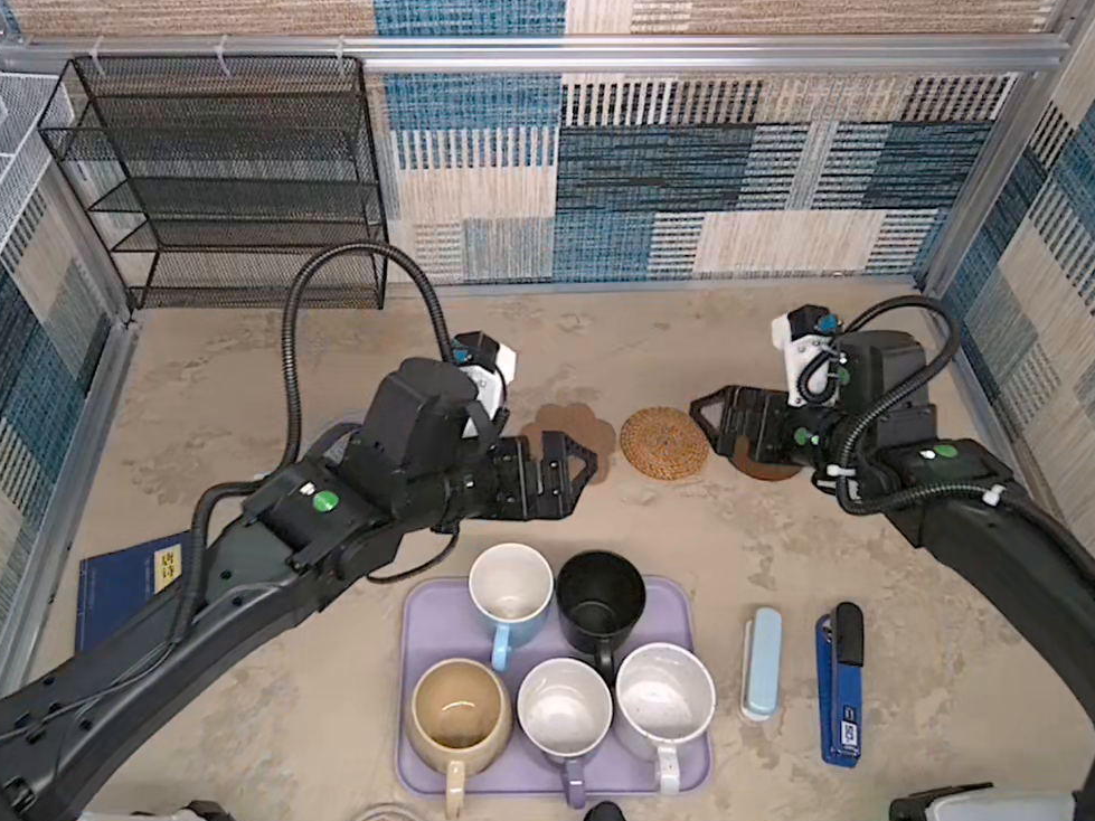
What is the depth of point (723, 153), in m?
1.103
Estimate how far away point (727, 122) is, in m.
1.069
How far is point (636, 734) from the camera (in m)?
0.752
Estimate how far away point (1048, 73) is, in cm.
97.2
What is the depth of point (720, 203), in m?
1.163
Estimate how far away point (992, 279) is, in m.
1.131
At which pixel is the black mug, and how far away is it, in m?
(601, 593), 0.872 m
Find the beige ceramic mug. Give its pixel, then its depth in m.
(461, 710), 0.850 m
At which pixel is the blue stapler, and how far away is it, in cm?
(841, 695), 85.5 cm
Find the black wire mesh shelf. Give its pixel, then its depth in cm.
(211, 182), 112.1 cm
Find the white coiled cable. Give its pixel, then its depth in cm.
(371, 809), 78.8 cm
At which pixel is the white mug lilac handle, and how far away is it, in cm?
(565, 705), 83.6 cm
